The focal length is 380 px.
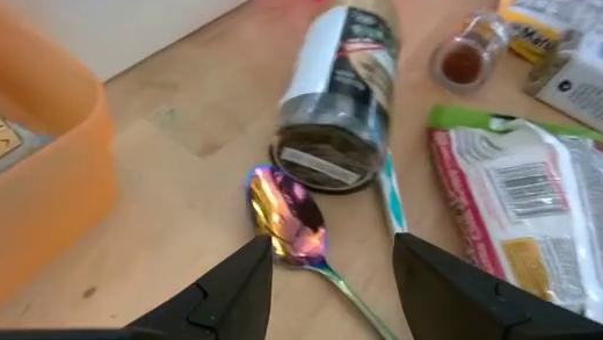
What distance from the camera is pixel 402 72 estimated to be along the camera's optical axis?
0.903ft

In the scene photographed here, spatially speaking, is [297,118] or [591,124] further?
[591,124]

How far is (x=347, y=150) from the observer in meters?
0.169

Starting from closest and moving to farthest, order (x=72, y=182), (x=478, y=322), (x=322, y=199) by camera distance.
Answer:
(x=478, y=322), (x=72, y=182), (x=322, y=199)

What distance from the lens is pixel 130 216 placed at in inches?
7.00

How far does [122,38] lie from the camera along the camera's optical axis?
0.204 meters

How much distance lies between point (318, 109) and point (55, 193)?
0.107 meters

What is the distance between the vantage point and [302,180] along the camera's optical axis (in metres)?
0.192

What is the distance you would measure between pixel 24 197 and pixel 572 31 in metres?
0.344

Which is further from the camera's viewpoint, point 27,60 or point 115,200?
point 115,200

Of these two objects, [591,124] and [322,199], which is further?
[591,124]

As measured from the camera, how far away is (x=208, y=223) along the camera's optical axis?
183 mm

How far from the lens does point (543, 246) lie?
0.168 meters

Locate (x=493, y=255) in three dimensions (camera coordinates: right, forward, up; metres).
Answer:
(0.088, 0.171, -0.039)

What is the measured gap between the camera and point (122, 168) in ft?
0.628

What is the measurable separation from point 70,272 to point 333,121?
131 millimetres

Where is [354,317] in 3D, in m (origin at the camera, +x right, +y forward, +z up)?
(0.024, 0.171, -0.068)

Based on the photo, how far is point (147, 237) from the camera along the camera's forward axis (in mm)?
174

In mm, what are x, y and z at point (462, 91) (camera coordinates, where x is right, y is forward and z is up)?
(114, 270, 56)

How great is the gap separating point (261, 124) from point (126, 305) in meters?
0.120

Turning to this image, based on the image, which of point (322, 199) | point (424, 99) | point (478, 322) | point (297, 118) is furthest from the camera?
point (424, 99)

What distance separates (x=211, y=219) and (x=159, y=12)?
12.4cm

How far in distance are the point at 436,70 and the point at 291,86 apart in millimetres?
138
